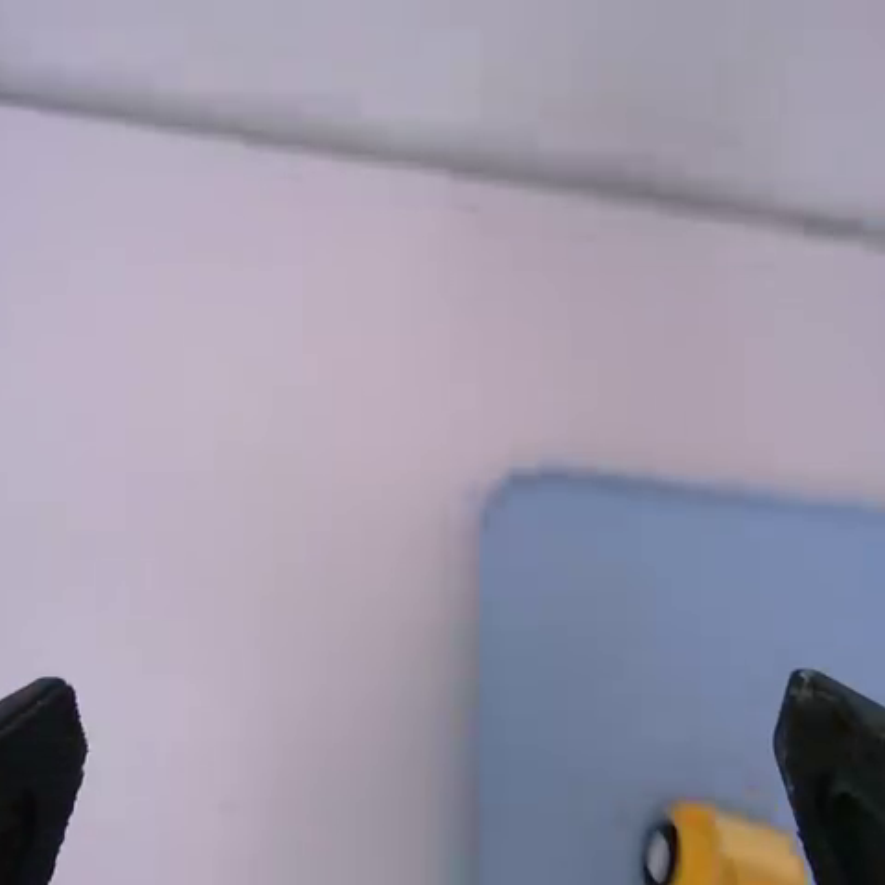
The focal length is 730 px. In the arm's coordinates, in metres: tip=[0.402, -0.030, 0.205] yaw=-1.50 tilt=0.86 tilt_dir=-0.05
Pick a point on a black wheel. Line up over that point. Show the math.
Black wheel: pixel (660, 854)
Spot straight below the gripper: (355, 741)
Offset right in the image: about 0.131 m
Offset up in the image: about -0.046 m
Image right, in the arm's axes = (cos(yaw), sin(yaw)) = (cos(-1.50), sin(-1.50)) = (0.071, -0.997)
Image up, in the arm's axes = (-sin(yaw), cos(yaw)) = (0.997, 0.071)
Move = offset right * image right + offset up * image up = 0.131 * (0.071, -0.997) + (-0.046) * (0.997, 0.071) = (-0.037, -0.134) m
Goal = tip + move = (0.402, -0.030) + (-0.037, -0.134) = (0.365, -0.164) m
Length of the move = sqrt((-0.037)^2 + (-0.134)^2) = 0.139 m
Lined up to begin with (within 0.02 m)? 0.139 >= 0.02, so no
